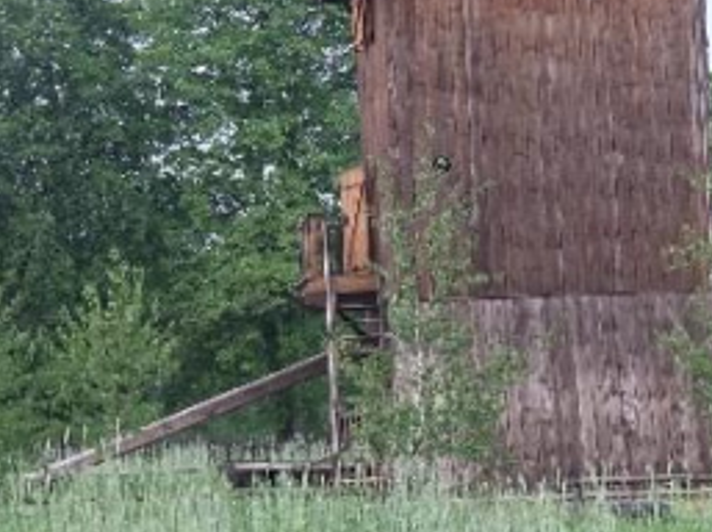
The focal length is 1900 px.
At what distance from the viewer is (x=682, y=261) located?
25302 millimetres

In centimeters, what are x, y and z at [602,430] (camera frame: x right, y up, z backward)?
(328, -219, -2524)

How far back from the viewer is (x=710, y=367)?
23.6 meters

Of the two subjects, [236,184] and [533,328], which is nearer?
[533,328]

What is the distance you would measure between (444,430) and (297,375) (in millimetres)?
7239

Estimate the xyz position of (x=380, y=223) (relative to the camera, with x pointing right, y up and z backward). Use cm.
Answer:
(34, 59, -2588)

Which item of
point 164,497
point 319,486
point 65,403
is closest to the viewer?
point 164,497

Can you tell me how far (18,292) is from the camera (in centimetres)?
3860

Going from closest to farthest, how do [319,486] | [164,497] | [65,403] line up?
[164,497]
[319,486]
[65,403]

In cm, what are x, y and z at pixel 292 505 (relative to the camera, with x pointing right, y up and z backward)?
(-68, -256, -2046)

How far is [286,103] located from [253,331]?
482cm

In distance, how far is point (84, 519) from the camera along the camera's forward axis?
59.8 feet

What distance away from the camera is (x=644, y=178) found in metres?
25.7

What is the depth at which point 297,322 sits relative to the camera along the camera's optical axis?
39744mm

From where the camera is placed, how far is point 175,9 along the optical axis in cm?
3978

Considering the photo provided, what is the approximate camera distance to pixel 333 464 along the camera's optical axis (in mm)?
25414

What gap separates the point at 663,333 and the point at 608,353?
0.78 meters

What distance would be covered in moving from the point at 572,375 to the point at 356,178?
4.55 m

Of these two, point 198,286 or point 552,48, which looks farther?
point 198,286

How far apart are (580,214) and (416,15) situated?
351 cm

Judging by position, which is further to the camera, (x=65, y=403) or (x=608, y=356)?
(x=65, y=403)

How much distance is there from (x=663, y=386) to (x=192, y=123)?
17.5 meters

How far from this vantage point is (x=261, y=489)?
2185cm
